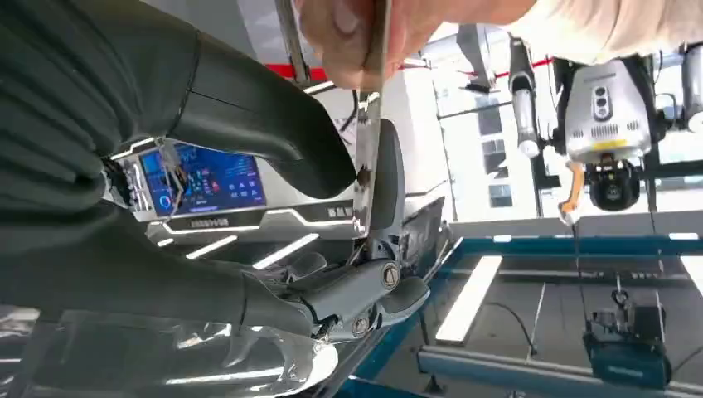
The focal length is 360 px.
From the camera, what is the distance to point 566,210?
1.611m

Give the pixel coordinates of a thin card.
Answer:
(369, 141)

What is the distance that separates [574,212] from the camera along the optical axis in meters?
1.595

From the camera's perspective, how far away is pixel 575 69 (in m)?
1.496

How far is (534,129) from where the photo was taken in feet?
5.413

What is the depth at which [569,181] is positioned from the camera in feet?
5.169
